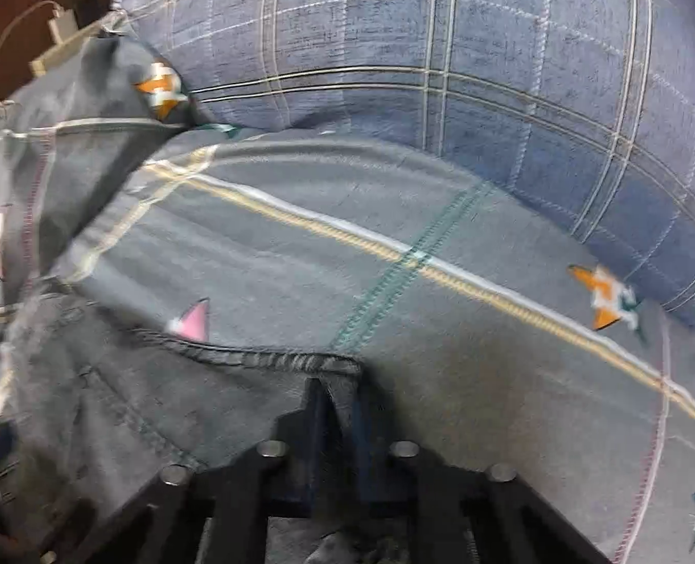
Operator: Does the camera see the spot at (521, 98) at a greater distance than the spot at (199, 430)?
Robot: Yes.
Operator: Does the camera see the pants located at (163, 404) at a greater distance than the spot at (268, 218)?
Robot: No.
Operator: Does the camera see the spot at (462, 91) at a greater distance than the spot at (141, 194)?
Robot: No.
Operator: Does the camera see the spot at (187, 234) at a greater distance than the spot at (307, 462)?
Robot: Yes.
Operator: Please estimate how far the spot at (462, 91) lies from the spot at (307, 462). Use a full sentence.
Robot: Between the spot at (462, 91) and the spot at (307, 462), the distance is 9.9 inches.
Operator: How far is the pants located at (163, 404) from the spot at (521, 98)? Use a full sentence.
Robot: The real-world distance between the pants located at (163, 404) and the spot at (521, 98) is approximately 11.6 inches.
